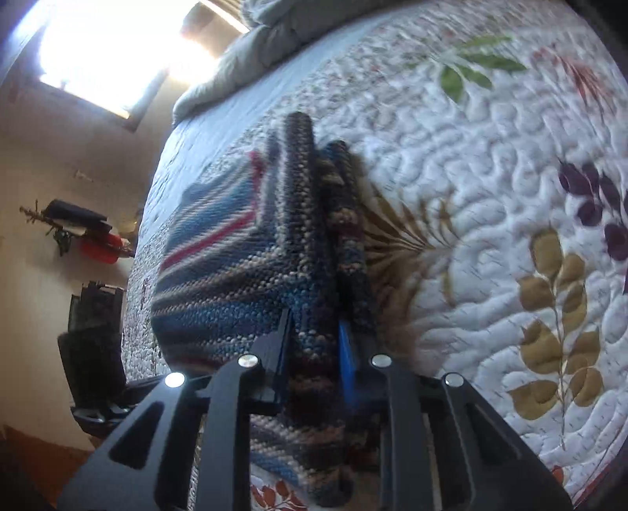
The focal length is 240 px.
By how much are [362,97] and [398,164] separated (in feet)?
0.343

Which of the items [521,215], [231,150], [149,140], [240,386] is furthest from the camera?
[149,140]

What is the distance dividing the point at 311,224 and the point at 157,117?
2.267 meters

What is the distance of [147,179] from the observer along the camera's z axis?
6.797ft

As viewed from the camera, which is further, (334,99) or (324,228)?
(334,99)

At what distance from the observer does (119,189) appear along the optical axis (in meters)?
2.070

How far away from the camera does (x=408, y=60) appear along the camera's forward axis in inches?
6.63

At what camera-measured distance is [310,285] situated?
123 mm

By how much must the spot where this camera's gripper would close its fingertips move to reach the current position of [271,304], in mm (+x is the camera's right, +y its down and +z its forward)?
(-27, -9, 5)

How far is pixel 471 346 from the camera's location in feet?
0.308

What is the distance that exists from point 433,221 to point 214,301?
0.506ft

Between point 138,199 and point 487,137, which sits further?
point 138,199

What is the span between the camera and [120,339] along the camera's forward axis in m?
1.277

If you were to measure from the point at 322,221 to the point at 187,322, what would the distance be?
12.5 centimetres

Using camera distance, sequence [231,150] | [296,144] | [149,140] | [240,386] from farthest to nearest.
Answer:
[149,140]
[231,150]
[296,144]
[240,386]

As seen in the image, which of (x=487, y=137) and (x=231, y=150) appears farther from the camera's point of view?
(x=231, y=150)

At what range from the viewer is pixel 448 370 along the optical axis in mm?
98

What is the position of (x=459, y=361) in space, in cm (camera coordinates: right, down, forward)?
(7.1, 5.2, 9.5)

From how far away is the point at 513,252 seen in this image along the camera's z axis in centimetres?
9.1

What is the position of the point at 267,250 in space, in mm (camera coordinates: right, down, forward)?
(-31, -4, 148)

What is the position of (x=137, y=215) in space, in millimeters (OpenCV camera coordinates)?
(-2093, -482, 2222)

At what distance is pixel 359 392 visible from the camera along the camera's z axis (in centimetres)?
7.3

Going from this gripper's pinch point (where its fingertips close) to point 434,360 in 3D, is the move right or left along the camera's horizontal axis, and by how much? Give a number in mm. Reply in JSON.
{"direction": "right", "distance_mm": 60}

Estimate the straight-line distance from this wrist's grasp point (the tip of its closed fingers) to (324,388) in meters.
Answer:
0.037

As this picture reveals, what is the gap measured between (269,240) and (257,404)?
102mm

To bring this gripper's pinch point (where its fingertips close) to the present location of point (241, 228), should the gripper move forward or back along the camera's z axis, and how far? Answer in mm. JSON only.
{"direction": "forward", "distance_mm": 51}

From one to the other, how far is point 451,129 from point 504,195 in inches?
2.50
